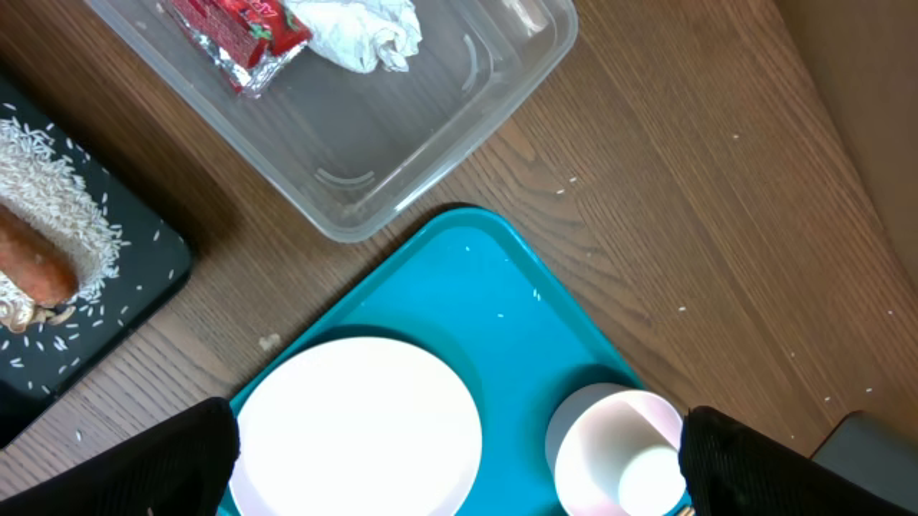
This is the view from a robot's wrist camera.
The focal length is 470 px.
Q: To get my fingers lined up with the black tray at (154, 260), which way and how far do I move sideways? Tell me briefly.
A: From here, 20.6cm to the left.
Q: Looking at this photo, what's the depth of the black tray at (154, 260)? Tell me briefly.
A: Looks like 31.0cm.
Q: How far away is the teal tray at (464, 295) from the hand's fingertips? Tell me briefly.
A: approx 27.4cm
